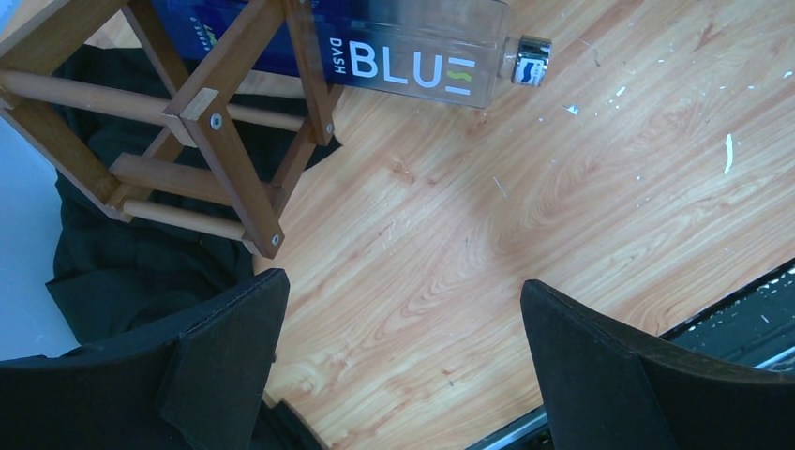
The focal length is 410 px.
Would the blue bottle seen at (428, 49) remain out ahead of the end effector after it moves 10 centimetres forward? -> yes
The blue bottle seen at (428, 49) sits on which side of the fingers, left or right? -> right
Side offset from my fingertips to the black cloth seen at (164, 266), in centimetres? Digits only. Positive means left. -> 26.2
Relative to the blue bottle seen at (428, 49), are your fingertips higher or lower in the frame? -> lower
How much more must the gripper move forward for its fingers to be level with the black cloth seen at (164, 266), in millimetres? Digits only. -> 162
